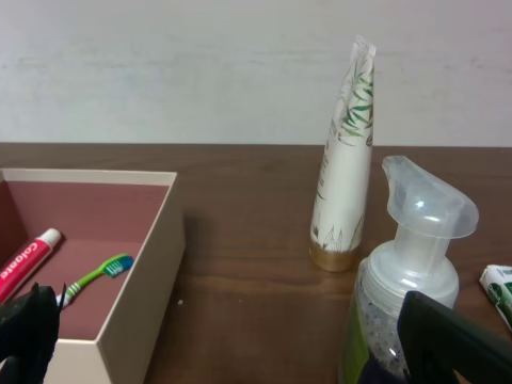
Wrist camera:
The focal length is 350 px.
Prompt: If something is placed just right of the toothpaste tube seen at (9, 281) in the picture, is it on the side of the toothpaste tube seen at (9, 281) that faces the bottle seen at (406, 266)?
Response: yes

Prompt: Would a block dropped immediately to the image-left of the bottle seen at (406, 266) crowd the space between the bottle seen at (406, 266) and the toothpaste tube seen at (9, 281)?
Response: yes

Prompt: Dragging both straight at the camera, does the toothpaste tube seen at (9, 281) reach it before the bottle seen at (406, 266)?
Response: no

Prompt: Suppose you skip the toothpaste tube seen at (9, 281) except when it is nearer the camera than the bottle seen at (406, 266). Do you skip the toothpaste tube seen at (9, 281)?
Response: yes

